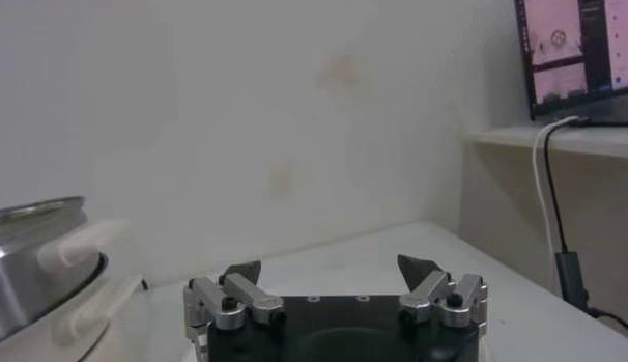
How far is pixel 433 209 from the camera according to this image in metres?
0.72

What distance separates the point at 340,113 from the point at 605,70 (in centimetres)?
52.7

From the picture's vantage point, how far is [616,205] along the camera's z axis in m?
0.78

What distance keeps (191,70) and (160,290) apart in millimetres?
399

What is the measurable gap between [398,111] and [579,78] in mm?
352

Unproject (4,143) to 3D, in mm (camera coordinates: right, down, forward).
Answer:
(-526, -63, 576)

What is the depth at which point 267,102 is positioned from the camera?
24.77 inches

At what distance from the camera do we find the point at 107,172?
1.992 ft

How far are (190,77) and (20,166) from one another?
1.086ft

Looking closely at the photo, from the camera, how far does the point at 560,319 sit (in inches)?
14.01

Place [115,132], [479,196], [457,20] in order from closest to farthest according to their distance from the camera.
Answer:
[115,132]
[457,20]
[479,196]

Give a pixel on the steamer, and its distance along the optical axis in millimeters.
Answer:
(27,263), 262 millimeters

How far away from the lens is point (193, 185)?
63.1 centimetres

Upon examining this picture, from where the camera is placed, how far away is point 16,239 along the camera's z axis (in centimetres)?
26.0

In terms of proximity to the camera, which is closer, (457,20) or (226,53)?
(226,53)

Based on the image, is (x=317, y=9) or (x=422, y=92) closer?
(x=317, y=9)

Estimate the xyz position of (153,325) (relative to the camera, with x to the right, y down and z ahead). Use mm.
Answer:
(-240, 216, 505)

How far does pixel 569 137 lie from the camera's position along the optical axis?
0.48 m
